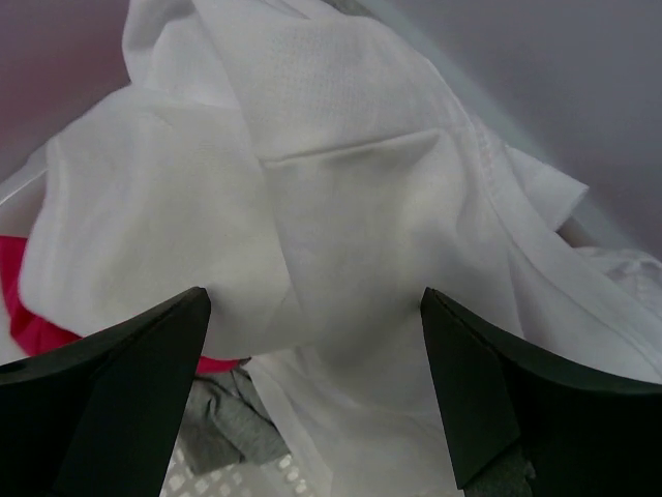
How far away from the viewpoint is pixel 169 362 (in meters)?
0.114

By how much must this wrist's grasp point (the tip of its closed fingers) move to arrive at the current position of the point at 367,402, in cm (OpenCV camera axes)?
(2.1, 4.2, 1.0)

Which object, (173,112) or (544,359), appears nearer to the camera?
(544,359)

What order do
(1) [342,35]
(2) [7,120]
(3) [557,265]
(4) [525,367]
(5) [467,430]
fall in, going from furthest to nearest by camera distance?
(2) [7,120] > (3) [557,265] > (1) [342,35] > (5) [467,430] > (4) [525,367]

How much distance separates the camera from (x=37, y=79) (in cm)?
17.6

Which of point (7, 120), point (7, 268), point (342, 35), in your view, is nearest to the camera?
point (342, 35)

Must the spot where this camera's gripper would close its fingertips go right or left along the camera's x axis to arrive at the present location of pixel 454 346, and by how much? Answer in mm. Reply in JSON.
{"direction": "right", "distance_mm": 41}

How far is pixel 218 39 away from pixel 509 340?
0.423 feet

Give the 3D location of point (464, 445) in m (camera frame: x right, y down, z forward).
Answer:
(0.035, 0.050, 0.105)

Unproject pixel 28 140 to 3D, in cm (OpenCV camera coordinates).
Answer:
(-14.9, -5.6, 19.7)

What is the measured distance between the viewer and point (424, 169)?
14.2 centimetres

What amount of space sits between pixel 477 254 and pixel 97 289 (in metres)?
0.134

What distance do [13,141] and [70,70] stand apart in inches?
1.81

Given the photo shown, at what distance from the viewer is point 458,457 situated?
0.360 feet

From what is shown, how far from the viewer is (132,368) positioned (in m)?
0.093

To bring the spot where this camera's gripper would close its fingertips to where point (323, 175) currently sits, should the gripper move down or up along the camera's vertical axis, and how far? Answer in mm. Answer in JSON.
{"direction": "up", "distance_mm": 42}

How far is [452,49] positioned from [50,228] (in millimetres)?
189

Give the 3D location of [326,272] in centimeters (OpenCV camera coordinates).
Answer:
(-0.2, 0.6, 13.7)

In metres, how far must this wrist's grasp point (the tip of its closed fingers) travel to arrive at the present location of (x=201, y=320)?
0.040

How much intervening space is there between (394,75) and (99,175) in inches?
4.47

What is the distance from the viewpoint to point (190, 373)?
132 millimetres

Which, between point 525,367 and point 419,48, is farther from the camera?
point 419,48

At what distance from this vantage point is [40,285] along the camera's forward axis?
5.63 inches

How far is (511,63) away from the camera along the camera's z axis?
0.168 m

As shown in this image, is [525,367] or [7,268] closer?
[525,367]

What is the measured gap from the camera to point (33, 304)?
0.144 metres

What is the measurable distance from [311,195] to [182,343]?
0.062 meters
